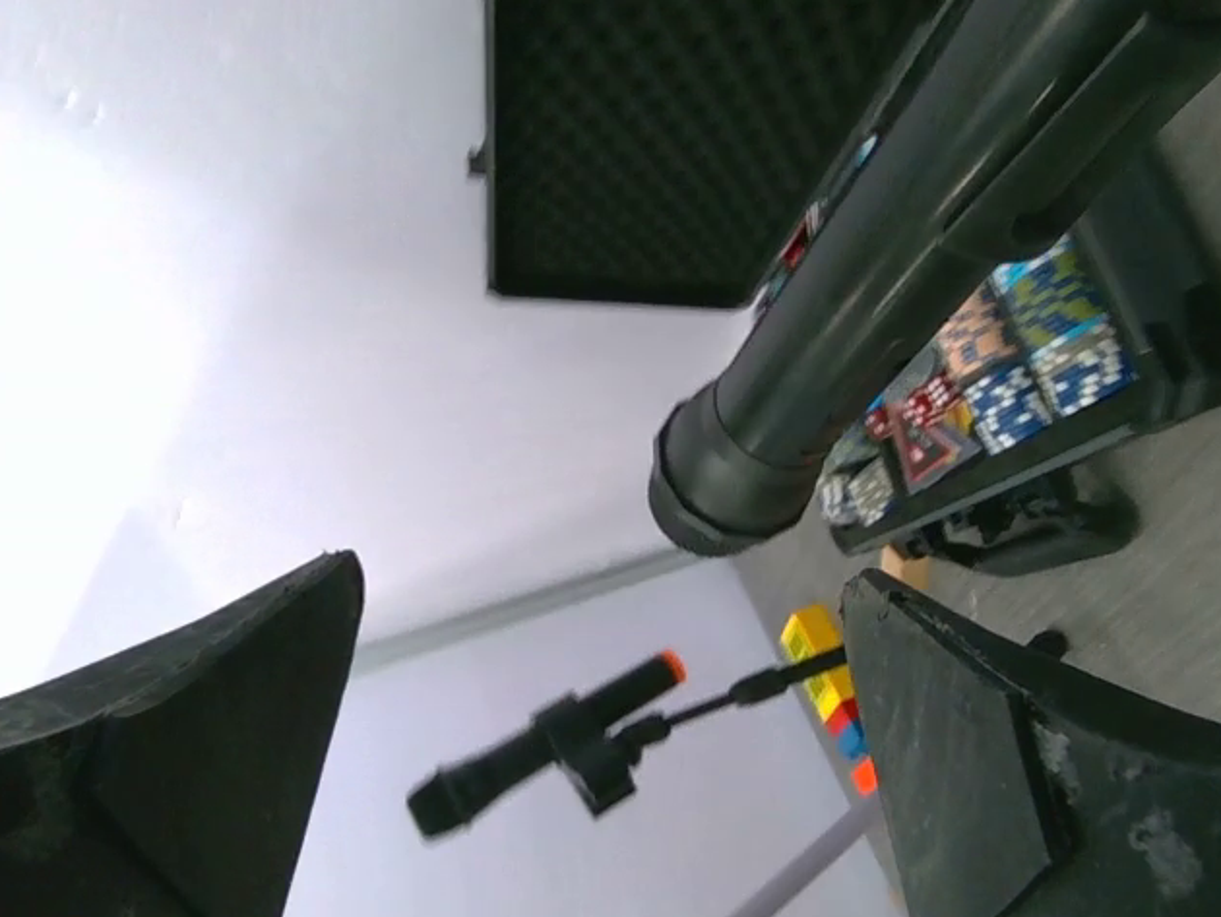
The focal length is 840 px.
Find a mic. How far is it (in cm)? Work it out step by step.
Position in the image: (572, 722)
Endpoints: (416, 819), (677, 660)
Size in the image = sqrt((677 - 416)^2 + (819 - 660)^2) = 306 px
Actual size: about 23.6 cm
Depth = focal length * actual size / size in the image = 840 * 23.6 / 306 = 64.8 cm
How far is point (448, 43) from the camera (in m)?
0.502
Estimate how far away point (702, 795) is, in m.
1.001
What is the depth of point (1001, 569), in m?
0.512
